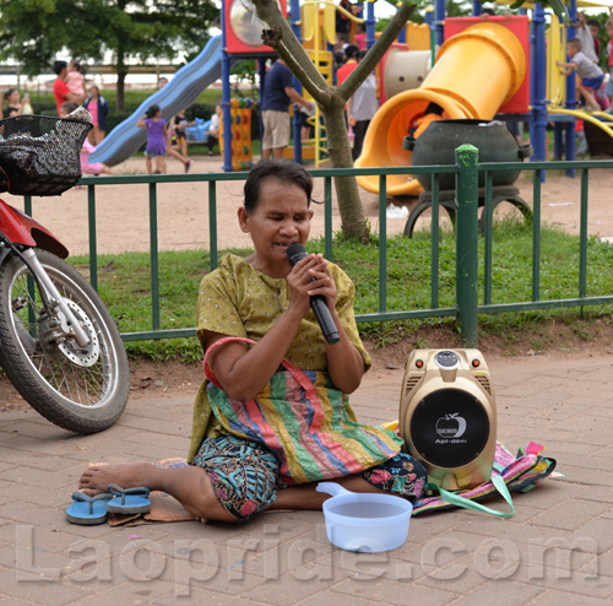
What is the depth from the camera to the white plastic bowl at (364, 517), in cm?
285.2
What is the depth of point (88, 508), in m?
3.141
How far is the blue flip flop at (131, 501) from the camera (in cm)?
314.3
